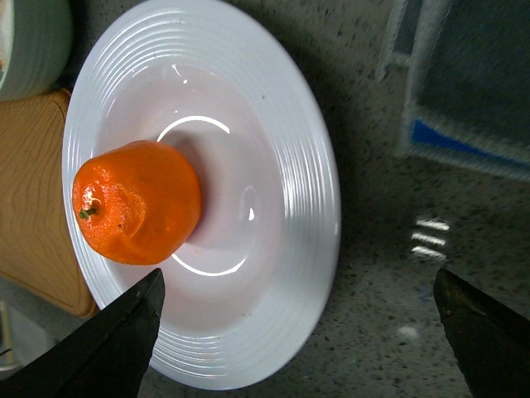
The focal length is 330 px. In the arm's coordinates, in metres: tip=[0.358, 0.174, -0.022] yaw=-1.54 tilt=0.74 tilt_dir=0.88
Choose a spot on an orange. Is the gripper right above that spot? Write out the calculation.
Orange: at (137, 203)
Spot straight below the gripper: (341, 253)
Gap right in the image ≈ -0.101 m
Gap up in the image ≈ 0.016 m
Image right, in the arm's axes = (cos(yaw), sin(yaw)) = (cos(-1.54), sin(-1.54)) = (0.031, -1.000)
Image up, in the arm's axes = (-sin(yaw), cos(yaw)) = (1.000, 0.031)
Move = gap right × image right + gap up × image up = -0.101 × (0.031, -1.000) + 0.016 × (1.000, 0.031) = (0.013, 0.101) m
Goal = tip + move = (0.358, 0.174) + (0.013, 0.101) = (0.371, 0.275) m
Distance to move = √(0.013² + 0.101²) = 0.102 m
Lined up (within 0.02 m)? 0.102 ≥ 0.02, so no
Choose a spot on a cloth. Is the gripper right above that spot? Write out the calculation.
Cloth: at (464, 82)
Spot straight below the gripper: (341, 253)
Gap right in the image ≈ 0.040 m
Gap up in the image ≈ 0.067 m
Image right, in the arm's axes = (cos(yaw), sin(yaw)) = (cos(-1.54), sin(-1.54)) = (0.031, -1.000)
Image up, in the arm's axes = (-sin(yaw), cos(yaw)) = (1.000, 0.031)
Move = gap right × image right + gap up × image up = 0.040 × (0.031, -1.000) + 0.067 × (1.000, 0.031) = (0.068, -0.038) m
Goal = tip + move = (0.358, 0.174) + (0.068, -0.038) = (0.426, 0.136) m
Distance to move = √(0.068² + (-0.038)²) = 0.078 m
Lined up (within 0.02 m)? 0.078 ≥ 0.02, so no
